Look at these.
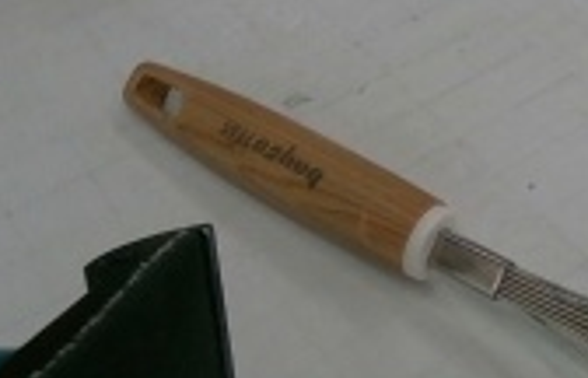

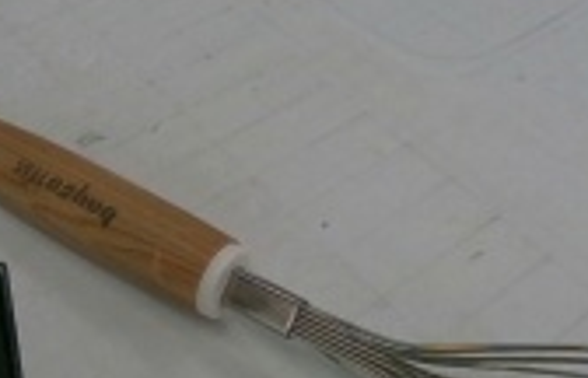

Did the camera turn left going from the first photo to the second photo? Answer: No
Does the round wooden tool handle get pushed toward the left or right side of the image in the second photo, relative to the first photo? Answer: Left
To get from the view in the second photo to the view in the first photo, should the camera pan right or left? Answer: Left
